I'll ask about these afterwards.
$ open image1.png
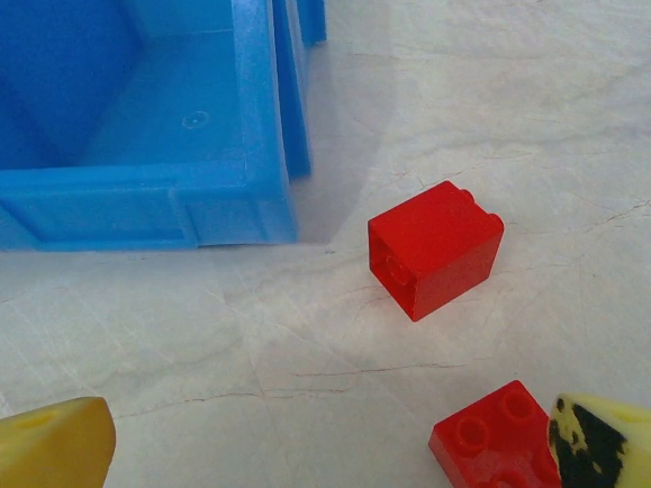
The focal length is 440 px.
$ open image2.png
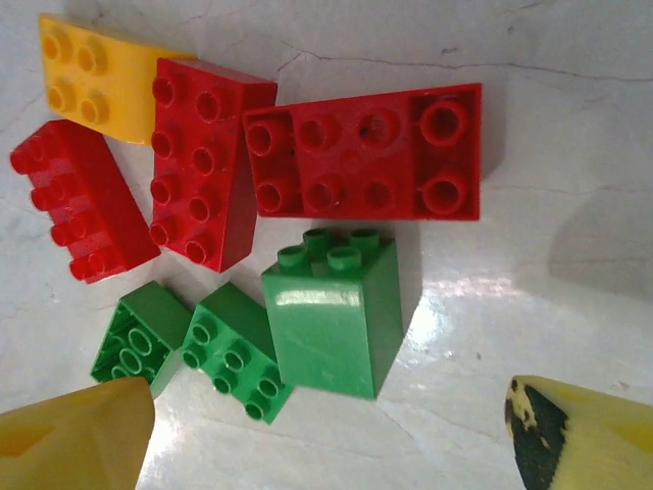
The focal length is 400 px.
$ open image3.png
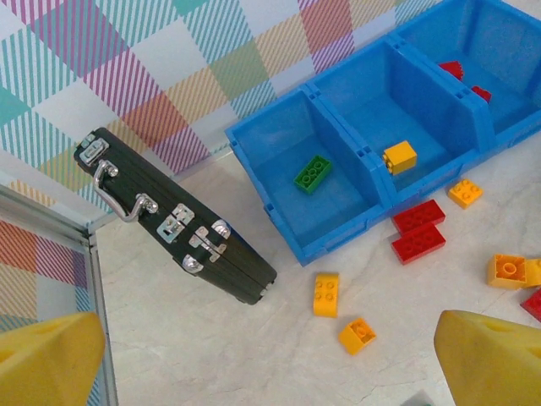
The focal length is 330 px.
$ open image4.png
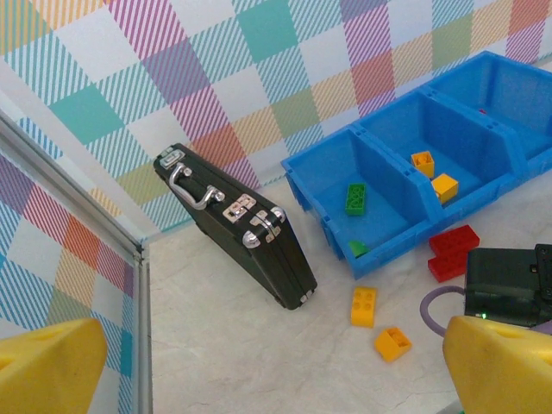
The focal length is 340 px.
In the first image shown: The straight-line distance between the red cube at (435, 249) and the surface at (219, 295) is 9.3 cm.
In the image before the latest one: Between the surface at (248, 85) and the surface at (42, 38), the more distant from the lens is the surface at (248, 85).
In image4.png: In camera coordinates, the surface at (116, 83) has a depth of 56.9 cm.
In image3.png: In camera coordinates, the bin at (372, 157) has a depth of 43.9 cm.
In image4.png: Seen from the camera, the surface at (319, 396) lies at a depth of 46.0 cm.
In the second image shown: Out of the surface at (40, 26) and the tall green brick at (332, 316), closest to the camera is the tall green brick at (332, 316).
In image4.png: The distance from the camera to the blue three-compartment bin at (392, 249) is 51.5 cm.
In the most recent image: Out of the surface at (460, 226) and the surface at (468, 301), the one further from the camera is the surface at (460, 226).
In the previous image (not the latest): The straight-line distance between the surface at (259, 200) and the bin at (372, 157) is 22.9 cm.
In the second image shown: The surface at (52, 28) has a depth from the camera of 13.3 cm.
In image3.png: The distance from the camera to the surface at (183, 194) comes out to 37.8 cm.
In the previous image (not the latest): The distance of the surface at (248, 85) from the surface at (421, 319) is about 47.5 cm.
